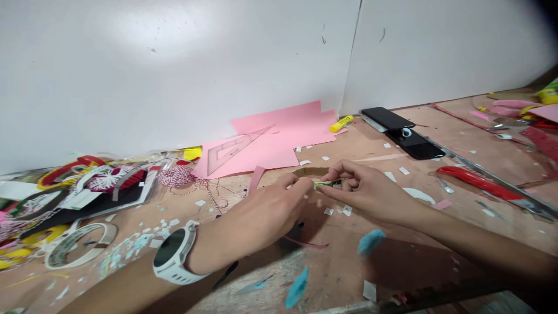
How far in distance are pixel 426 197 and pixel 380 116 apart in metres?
0.320

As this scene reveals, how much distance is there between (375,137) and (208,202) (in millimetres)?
527

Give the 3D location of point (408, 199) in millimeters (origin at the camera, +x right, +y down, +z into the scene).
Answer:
(145, 66, 157)

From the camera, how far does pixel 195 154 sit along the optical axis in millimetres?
455

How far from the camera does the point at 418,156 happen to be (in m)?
0.356

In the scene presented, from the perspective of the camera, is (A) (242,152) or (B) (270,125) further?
(B) (270,125)

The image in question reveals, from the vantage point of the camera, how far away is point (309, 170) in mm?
318

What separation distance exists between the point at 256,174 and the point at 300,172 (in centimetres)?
11.1

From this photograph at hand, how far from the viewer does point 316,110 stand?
1.514 ft

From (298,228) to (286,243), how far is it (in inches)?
1.48

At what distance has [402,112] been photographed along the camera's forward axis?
0.513 meters

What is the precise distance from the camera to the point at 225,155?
0.412 m

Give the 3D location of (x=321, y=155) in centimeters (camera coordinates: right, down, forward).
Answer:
(10.9, -0.5, 39.3)

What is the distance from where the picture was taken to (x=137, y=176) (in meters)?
0.387

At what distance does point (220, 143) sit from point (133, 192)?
0.951ft

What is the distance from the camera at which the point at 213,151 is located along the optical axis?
44.2cm

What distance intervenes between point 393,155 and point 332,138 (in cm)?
17.5

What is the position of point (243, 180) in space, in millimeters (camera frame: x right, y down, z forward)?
(-106, 84, 359)

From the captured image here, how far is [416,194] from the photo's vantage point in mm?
281
